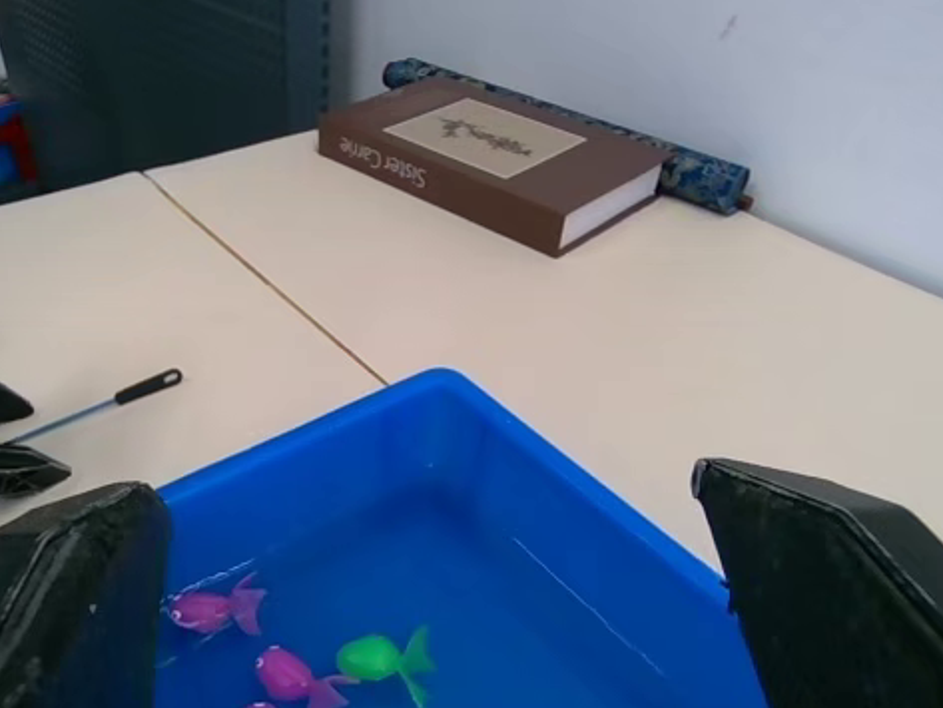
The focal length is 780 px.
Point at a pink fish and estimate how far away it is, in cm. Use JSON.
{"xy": [204, 613], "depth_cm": 29.7}
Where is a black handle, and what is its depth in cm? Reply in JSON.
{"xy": [168, 379], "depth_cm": 44.9}
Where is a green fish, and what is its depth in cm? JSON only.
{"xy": [371, 659], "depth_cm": 29.4}
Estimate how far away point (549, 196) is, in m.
0.59
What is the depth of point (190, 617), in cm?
29.5
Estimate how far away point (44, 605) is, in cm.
6.4
